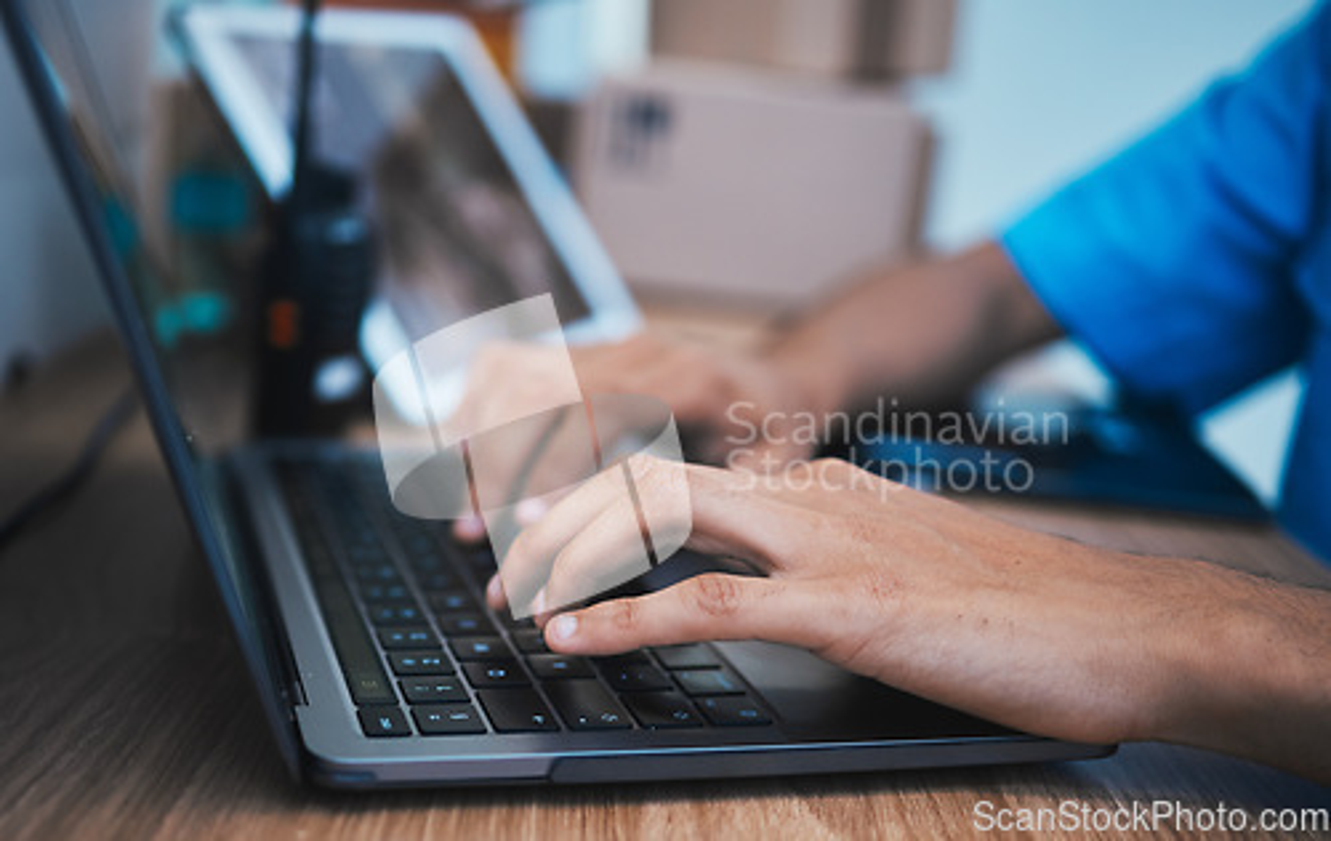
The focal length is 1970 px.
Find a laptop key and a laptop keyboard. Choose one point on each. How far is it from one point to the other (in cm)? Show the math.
Laptop key: at (586, 706), depth: about 50.2 cm
Laptop keyboard: at (467, 642), depth: about 53.1 cm
Offset across the image: about 3.6 cm
Depth offset = 53.1 - 50.2 = 2.9 cm
Total distance = sqrt(offset across the image^2 + depth offset^2) = sqrt(3.6^2 + 2.9^2) = 4.6 cm
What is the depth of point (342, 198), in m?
0.785
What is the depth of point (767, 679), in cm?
52.7
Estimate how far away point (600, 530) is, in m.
0.519
